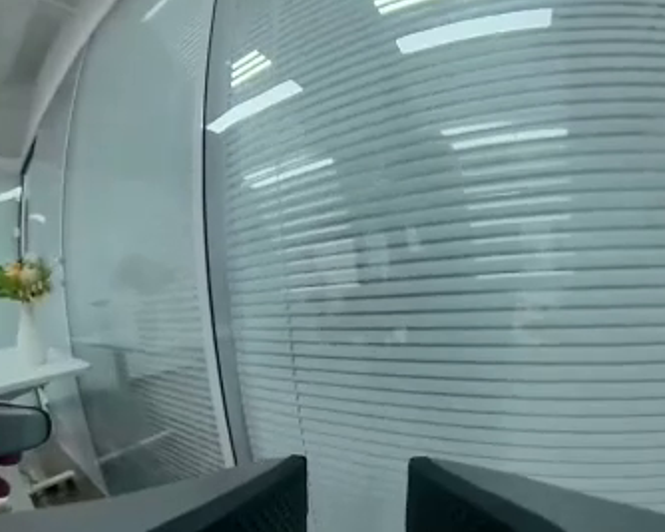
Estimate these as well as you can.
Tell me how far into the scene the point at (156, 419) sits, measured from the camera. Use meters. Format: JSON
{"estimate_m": 0.730}

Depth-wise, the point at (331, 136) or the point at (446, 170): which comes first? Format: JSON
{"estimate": "point at (446, 170)"}

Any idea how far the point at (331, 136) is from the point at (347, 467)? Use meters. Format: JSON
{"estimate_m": 0.541}

